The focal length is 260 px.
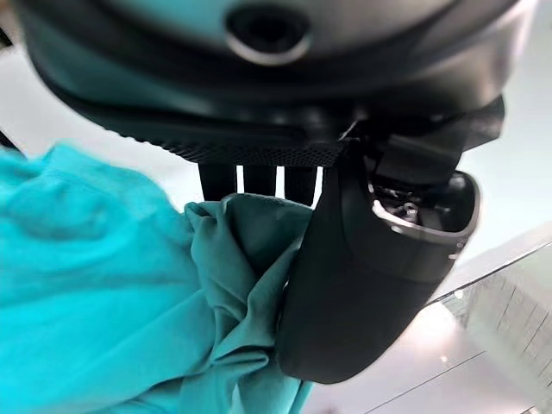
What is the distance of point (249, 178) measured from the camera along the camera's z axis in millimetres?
123

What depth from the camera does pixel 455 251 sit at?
0.065m

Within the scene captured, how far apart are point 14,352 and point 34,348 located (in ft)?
0.034

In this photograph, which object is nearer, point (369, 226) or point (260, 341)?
point (369, 226)

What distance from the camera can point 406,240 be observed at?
6.1cm

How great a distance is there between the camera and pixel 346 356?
8.5 centimetres

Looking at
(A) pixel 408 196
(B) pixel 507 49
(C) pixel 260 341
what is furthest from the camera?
(C) pixel 260 341

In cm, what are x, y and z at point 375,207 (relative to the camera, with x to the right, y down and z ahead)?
(2.0, -0.2, 6.0)

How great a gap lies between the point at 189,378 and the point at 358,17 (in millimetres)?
131

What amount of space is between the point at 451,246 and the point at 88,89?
8.7cm

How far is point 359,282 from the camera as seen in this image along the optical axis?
0.072 metres

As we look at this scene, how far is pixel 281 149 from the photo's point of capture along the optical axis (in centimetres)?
7.3

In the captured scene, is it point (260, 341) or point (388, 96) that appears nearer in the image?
point (388, 96)

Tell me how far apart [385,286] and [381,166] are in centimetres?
3.3

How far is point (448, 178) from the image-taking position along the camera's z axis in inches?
2.53

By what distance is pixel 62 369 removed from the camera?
0.126m

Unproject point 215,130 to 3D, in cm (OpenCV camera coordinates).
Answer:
(-1.7, -2.0, 6.1)

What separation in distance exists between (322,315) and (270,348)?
0.036 m

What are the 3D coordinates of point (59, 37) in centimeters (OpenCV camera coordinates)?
(-3.9, -3.1, 4.4)

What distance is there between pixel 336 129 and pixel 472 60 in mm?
27

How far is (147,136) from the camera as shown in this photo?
6.8cm

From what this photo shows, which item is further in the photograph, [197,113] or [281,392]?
[281,392]

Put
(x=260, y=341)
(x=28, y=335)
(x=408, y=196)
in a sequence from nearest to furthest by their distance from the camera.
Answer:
(x=408, y=196) < (x=260, y=341) < (x=28, y=335)
